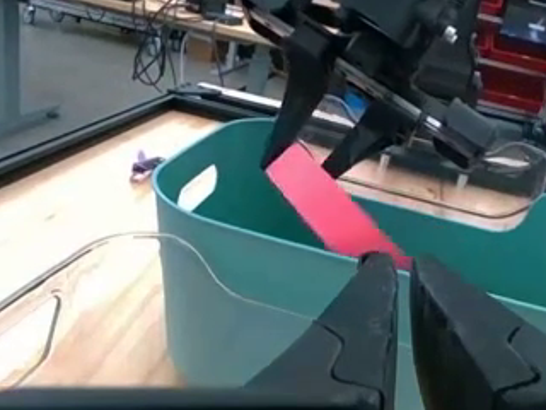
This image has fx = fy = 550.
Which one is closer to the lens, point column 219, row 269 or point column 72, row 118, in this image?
Point column 219, row 269 is nearer.

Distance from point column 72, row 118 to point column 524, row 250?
My estimate is 3.008 metres.

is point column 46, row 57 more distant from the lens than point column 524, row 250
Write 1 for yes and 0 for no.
1

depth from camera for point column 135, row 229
0.495 metres or so.

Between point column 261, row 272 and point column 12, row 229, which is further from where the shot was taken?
It would be point column 12, row 229.

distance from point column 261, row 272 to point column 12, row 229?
Around 0.294 metres.

